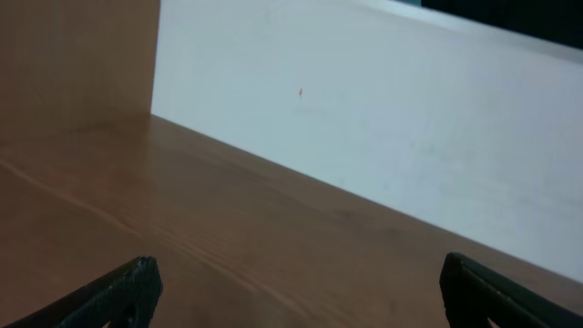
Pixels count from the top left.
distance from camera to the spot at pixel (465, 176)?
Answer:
about 554 millimeters
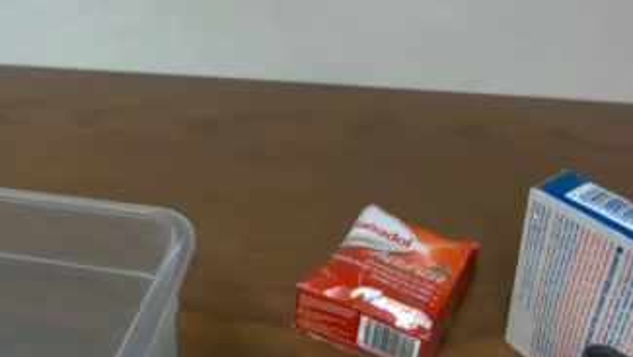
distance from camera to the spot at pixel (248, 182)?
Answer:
about 459 millimeters
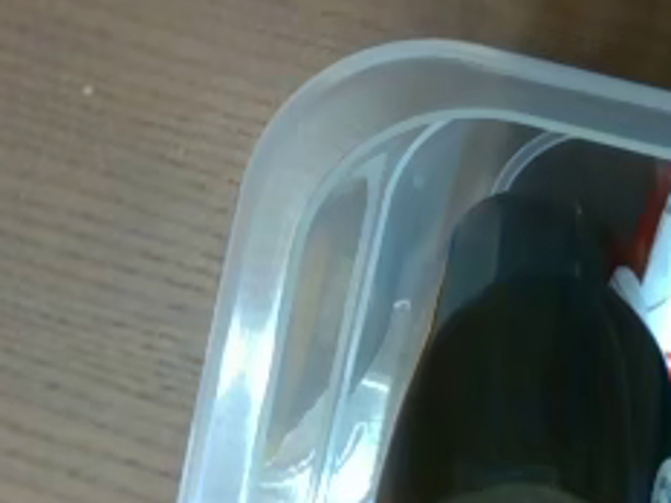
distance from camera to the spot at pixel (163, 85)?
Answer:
about 200 millimeters
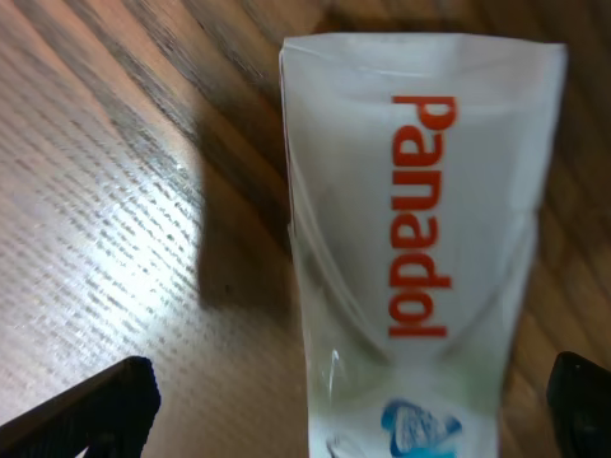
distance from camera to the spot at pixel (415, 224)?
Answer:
about 76 millimeters
